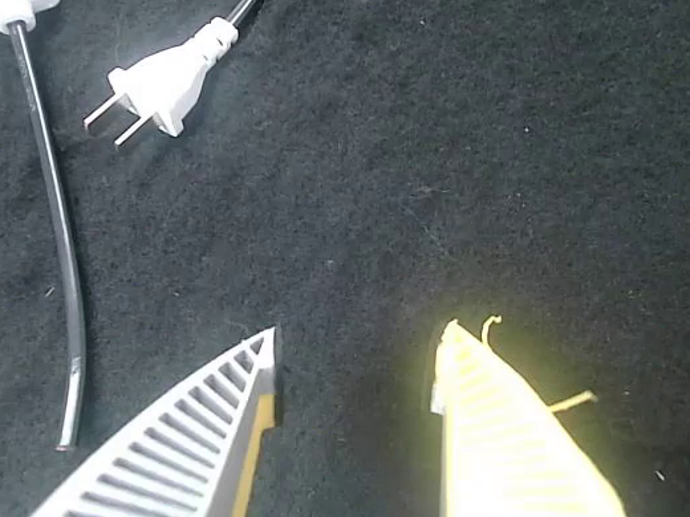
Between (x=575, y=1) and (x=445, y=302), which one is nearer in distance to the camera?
(x=445, y=302)

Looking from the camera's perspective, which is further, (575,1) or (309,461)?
(575,1)

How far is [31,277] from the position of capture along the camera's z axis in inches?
6.65

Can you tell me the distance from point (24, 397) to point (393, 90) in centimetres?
13.2

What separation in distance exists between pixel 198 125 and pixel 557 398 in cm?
12.5

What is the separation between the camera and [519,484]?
0.09 metres

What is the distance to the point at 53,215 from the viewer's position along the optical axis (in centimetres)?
17.2

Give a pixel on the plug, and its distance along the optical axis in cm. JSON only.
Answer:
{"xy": [166, 84], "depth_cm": 17.3}

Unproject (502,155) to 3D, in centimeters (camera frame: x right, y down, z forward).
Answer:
(4.4, -2.9, 17.0)

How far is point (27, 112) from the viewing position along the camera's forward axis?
0.609 ft

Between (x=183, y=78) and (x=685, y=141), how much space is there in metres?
0.14

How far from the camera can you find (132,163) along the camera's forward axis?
17.7 cm

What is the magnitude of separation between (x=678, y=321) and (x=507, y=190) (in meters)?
0.05

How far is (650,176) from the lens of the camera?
0.543 ft

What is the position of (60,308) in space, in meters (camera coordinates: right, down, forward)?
(-0.078, 0.014, 0.165)

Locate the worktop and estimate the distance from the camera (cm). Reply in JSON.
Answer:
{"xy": [568, 149], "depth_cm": 17.0}

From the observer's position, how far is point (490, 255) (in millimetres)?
162

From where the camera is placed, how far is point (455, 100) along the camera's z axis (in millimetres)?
176
